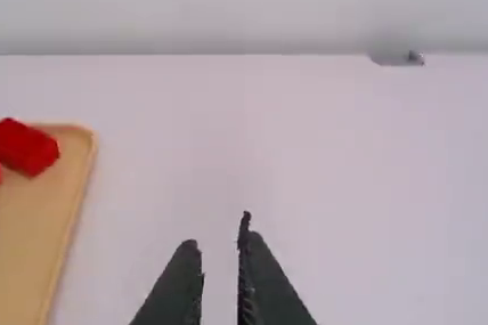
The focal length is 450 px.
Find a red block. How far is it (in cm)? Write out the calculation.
Pixel: (22, 147)
Edges: (9, 165), (29, 125)
Size in pixels = √((29 − 9)² + (165 − 125)²) = 45 px
Physical size ≈ 3.8 cm
Depth = focal length × physical size ÷ size in pixels = 450 × 3.8 ÷ 45 = 38.0 cm
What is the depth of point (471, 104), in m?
0.48
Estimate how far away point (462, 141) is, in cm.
42.7
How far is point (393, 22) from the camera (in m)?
0.59
